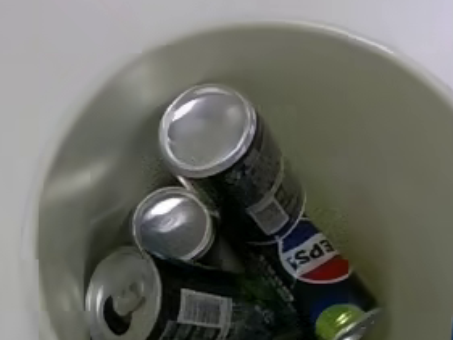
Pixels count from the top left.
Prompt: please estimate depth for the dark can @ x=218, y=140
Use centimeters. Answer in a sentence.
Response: In camera coordinates, the dark can @ x=218, y=140 has a depth of 31.7 centimetres.

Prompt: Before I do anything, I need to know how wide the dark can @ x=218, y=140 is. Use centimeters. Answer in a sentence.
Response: The physical width of the dark can @ x=218, y=140 comes out to 4.6 centimetres.

